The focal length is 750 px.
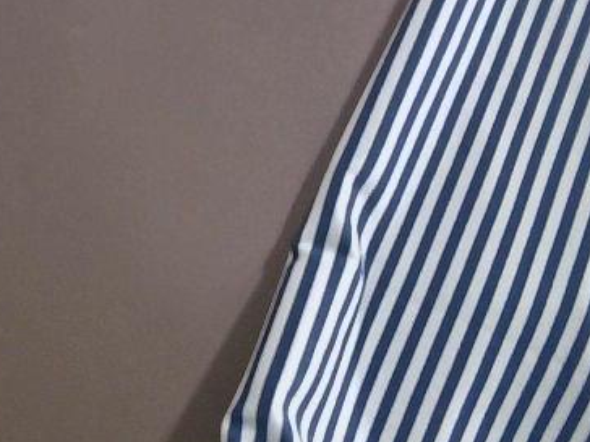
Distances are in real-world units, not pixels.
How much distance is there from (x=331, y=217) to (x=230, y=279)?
3.1 cm

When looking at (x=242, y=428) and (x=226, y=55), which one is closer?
(x=242, y=428)

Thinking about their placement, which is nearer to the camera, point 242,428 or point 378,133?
point 242,428

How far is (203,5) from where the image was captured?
20.8cm

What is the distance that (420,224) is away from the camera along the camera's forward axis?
208mm

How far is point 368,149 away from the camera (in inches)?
8.16

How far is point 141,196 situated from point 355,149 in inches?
2.31

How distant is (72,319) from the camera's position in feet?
0.620

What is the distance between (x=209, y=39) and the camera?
0.677 ft

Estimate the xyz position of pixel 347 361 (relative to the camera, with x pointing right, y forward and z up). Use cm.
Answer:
(1.4, 19.7, -3.7)

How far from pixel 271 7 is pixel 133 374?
0.106 meters

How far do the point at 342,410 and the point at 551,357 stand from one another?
0.058 m

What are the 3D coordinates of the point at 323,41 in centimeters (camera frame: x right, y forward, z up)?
(0.7, 21.1, 4.9)

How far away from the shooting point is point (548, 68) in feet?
0.726

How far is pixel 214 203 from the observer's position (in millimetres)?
200

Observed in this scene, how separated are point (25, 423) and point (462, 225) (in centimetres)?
12.6

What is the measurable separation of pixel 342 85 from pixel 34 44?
0.275 ft

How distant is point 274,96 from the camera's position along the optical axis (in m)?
0.207

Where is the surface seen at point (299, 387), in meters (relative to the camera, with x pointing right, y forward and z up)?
(0.001, 0.186, -0.041)

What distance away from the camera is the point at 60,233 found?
19.2 centimetres
